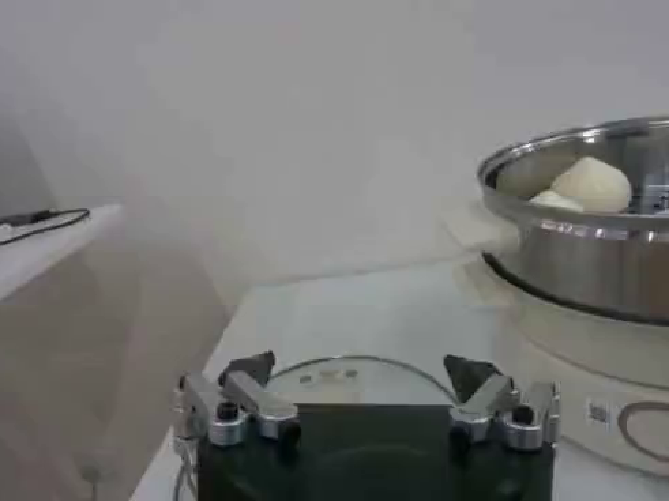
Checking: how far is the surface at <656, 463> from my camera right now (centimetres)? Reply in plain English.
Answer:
The surface at <656, 463> appears at a camera distance of 32.8 centimetres.
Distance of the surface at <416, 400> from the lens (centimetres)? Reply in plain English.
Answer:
The estimated depth of the surface at <416, 400> from the camera is 47.2 centimetres.
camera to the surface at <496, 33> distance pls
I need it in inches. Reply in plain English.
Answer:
The distance between the lens and the surface at <496, 33> is 24.3 inches.
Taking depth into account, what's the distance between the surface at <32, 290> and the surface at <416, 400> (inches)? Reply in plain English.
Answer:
The actual distance between the surface at <32, 290> and the surface at <416, 400> is close to 33.0 inches.
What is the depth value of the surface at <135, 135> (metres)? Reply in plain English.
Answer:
In this image, the depth of the surface at <135, 135> is roughly 0.761 metres.
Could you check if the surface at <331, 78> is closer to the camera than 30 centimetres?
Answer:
nope
